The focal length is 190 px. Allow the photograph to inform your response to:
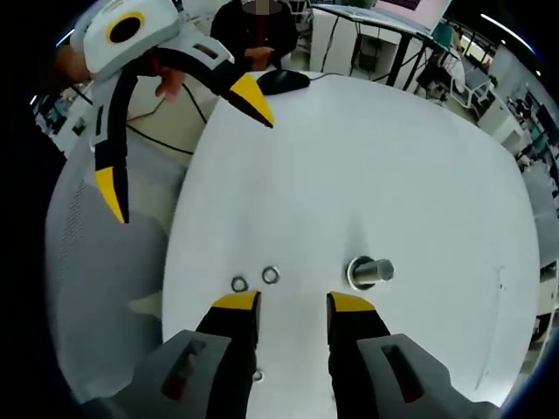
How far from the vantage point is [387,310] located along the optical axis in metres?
0.164

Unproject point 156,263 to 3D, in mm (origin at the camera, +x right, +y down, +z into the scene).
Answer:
(-175, 67, 199)

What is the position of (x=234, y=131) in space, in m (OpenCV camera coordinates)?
(-0.080, -0.127, 0.259)

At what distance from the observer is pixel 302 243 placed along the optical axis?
0.643 ft

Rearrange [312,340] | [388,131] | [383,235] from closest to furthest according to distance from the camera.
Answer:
[312,340] < [383,235] < [388,131]

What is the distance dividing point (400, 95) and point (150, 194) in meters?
0.522

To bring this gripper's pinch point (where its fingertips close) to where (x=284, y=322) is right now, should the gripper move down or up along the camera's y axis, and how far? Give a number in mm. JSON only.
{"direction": "down", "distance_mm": 49}

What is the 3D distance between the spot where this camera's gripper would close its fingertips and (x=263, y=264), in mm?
70

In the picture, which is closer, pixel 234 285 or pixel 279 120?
pixel 234 285

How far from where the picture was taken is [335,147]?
24.3 centimetres

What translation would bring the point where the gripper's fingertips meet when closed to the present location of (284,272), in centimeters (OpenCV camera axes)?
(-0.6, 0.0, 5.9)

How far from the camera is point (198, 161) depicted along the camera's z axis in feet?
0.791

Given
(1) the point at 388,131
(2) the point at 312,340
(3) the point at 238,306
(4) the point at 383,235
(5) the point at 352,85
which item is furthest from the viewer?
(5) the point at 352,85

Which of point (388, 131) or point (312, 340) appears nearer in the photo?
point (312, 340)

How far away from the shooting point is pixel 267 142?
24.8cm

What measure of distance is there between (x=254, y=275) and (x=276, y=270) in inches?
0.93

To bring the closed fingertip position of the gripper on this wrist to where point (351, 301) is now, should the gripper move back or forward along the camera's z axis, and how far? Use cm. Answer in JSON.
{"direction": "back", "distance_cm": 3.7}

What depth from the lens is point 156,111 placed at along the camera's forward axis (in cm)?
138.6

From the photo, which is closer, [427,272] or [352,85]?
[427,272]

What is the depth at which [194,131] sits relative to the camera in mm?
1155

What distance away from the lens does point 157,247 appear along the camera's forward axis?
203 millimetres

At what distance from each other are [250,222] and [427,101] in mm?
520

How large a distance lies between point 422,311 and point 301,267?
0.166 metres

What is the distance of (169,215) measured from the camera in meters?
0.224

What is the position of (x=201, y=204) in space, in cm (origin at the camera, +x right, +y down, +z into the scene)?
(-10.6, -1.1, 21.5)

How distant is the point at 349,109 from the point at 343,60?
1.680 meters

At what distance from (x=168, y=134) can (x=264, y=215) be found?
1.467 m
